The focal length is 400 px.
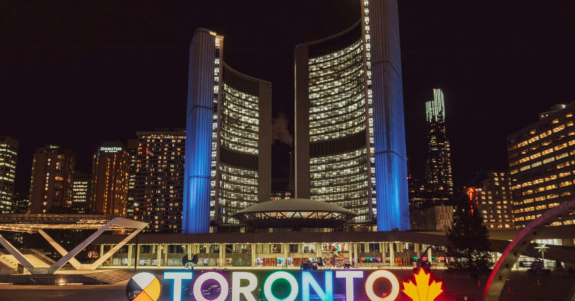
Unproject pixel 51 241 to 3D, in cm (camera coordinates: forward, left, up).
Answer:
(5219, 2995, -1161)

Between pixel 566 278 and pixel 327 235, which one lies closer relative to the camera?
pixel 566 278

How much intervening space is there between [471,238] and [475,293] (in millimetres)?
14110

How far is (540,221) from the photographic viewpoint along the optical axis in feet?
65.3

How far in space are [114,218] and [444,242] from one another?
4861 cm

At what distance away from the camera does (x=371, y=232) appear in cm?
7717

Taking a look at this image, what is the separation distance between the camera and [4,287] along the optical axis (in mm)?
39649

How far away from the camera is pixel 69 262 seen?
54339mm

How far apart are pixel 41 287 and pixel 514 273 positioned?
170ft

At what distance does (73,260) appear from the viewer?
51.4 metres

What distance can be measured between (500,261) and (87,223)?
48402 millimetres

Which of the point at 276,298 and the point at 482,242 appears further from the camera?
the point at 482,242

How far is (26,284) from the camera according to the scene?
42636 millimetres

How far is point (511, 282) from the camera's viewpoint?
38.2 m

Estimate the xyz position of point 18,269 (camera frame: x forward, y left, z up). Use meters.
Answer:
(47.76, 31.25, -13.90)

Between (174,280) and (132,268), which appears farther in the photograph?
(132,268)

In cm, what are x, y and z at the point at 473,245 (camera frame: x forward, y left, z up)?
(4363, -2045, -1042)

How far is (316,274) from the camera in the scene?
28.3 meters

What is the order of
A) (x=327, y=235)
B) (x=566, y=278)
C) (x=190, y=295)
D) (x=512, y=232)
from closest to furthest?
(x=190, y=295) < (x=566, y=278) < (x=512, y=232) < (x=327, y=235)

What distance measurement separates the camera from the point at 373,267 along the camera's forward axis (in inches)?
2664

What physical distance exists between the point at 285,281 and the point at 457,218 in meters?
31.6

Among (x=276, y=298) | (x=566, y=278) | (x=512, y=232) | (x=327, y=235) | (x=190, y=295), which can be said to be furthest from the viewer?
(x=327, y=235)

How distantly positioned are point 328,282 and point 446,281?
2399cm
